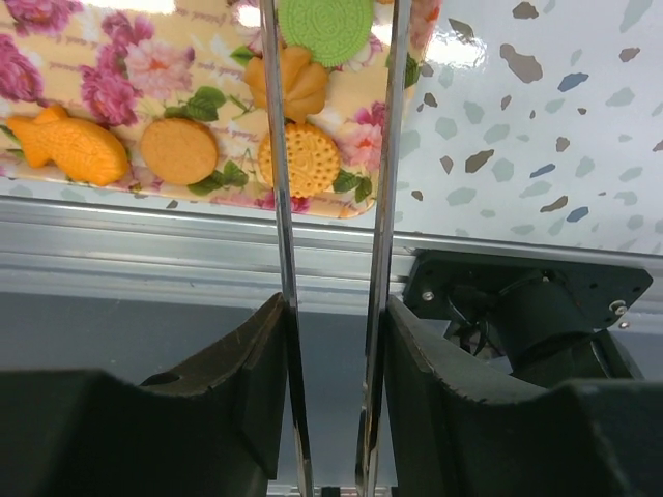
How far is the fish-shaped cookie from the fingertips along the camera's axes (x right, y forward, z up)? Express x, y, z in centimetres as the signed offset from the fingertips to it.
Answer:
[-13.6, 6.8, 7.5]
